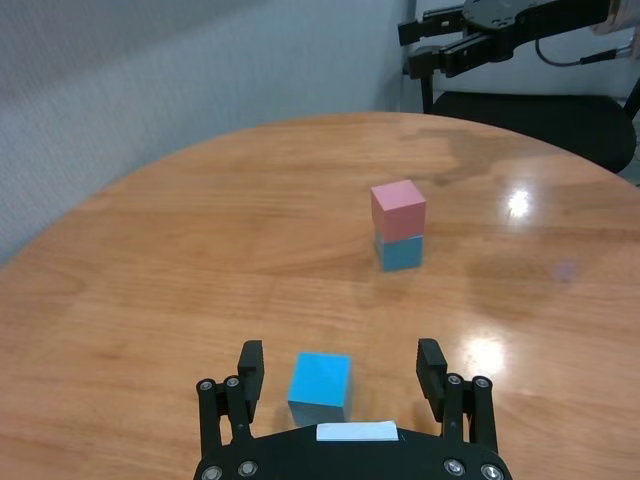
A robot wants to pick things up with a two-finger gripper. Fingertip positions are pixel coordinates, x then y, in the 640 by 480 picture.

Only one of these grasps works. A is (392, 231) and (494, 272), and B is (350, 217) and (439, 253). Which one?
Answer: B

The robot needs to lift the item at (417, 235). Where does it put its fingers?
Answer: [[362, 235], [431, 221]]

